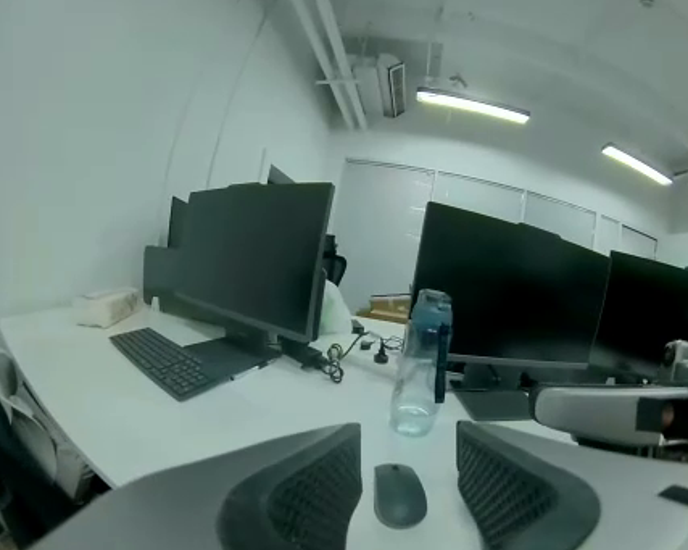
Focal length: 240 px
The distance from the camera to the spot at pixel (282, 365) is 61.7 cm.
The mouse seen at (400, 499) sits 20.7 cm from the camera.
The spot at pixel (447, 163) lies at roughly 279.9 cm from the camera.
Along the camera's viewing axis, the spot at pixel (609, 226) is 210.2 cm out.
